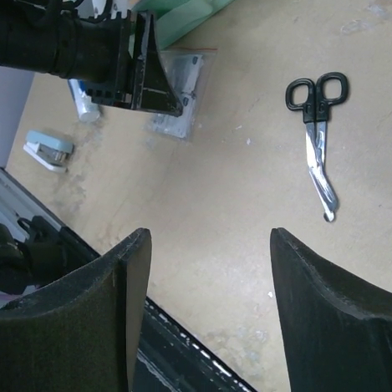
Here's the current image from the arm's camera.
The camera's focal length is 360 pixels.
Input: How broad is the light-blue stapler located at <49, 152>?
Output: I'd put it at 4.7 cm.
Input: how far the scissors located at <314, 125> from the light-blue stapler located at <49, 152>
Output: Looks like 42.4 cm.
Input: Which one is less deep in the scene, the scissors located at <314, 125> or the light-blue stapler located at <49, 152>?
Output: The scissors is the nearer one.
